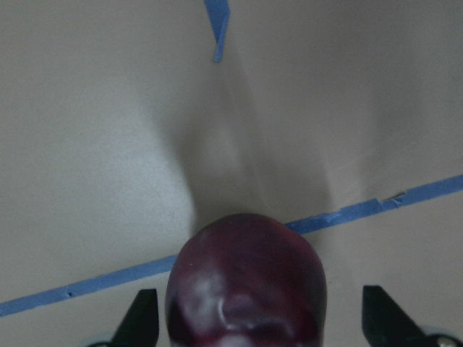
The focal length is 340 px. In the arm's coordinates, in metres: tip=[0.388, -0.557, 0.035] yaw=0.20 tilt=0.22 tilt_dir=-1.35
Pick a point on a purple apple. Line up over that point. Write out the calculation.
Purple apple: pixel (247, 287)
Spot straight below the gripper: (253, 254)
Gap right in the picture ≈ -0.006 m
Gap up in the picture ≈ 0.026 m (as if seen from straight overhead; perspective puts the point's pixel below the landing spot)
Picture right, in the arm's axes = (cos(yaw), sin(yaw)) = (cos(0.20), sin(0.20)) = (0.980, 0.199)
Picture up, in the arm's axes = (-sin(yaw), cos(yaw)) = (-0.199, 0.980)
Move = gap right * picture right + gap up * picture up = -0.006 * (0.980, 0.199) + 0.026 * (-0.199, 0.980) = (-0.011, 0.024) m
Target = tip + move = (0.388, -0.557) + (-0.011, 0.024) = (0.377, -0.533) m
Distance to move = sqrt((-0.011)^2 + 0.024^2) = 0.026 m
Lined up before moving (within 0.02 m)? 0.026 >= 0.02, so no
